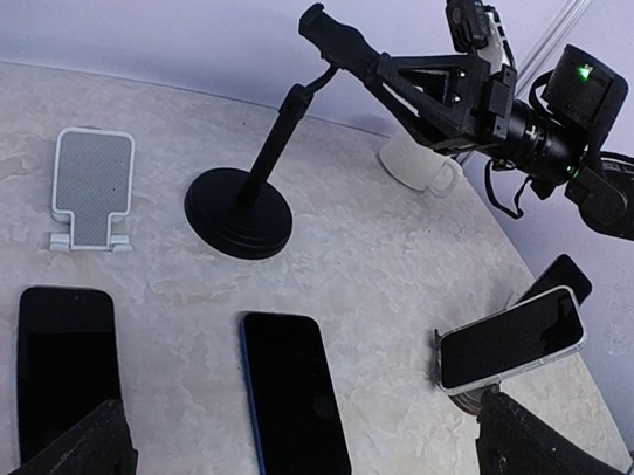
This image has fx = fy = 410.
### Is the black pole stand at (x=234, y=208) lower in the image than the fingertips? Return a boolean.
False

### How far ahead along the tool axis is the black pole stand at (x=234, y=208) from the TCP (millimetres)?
298 mm

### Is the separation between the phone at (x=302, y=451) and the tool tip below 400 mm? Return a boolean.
True

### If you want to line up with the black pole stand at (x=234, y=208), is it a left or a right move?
Left

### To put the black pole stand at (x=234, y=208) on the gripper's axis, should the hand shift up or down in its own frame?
Down

